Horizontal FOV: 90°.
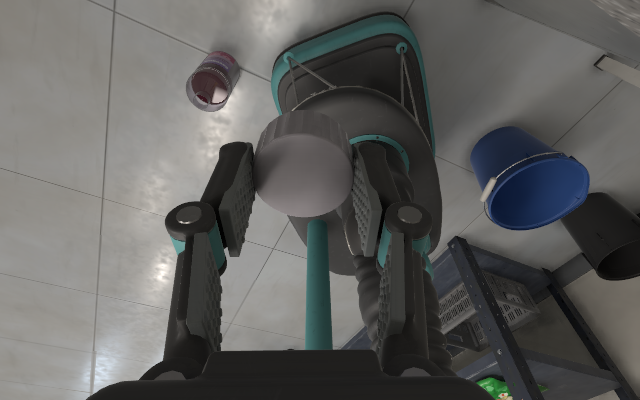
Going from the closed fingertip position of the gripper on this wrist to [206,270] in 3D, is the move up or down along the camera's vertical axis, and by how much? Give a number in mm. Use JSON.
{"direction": "down", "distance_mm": 26}

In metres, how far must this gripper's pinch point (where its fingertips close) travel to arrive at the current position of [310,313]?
0.509

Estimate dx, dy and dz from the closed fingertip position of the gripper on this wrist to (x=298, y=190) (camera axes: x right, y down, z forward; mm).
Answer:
(-2, 3, 6)

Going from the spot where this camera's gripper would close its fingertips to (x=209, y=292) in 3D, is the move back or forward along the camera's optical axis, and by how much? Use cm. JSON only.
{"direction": "back", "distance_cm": 4.9}

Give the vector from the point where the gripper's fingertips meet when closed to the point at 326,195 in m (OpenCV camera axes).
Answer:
(0.010, 0.005, 0.008)

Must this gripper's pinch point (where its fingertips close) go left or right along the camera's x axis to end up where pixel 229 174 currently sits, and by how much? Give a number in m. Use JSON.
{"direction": "left", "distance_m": 0.026}

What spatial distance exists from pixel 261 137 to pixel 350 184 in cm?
4.4

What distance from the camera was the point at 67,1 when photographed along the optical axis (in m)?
0.860

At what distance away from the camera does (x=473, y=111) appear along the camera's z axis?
1.074 metres

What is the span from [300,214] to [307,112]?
0.046 m

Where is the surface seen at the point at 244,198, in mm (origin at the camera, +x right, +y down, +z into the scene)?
(-29, -1, 123)

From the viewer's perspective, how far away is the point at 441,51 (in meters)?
0.952

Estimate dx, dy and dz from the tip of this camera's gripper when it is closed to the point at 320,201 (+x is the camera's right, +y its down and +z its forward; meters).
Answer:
(0.007, 0.007, 0.010)

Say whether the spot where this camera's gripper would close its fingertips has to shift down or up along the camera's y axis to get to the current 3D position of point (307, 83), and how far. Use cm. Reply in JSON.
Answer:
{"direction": "up", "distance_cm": 29.1}

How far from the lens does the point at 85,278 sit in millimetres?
1614

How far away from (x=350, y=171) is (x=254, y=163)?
40 mm

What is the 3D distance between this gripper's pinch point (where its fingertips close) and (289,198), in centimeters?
1.2

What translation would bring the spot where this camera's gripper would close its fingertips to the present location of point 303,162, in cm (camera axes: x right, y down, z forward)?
(0.0, -0.9, -0.3)

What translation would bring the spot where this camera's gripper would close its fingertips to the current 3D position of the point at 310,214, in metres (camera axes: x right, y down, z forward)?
(0.003, 0.013, 0.015)

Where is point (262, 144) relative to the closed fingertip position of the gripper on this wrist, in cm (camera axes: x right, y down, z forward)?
(-1.7, -1.6, -0.2)
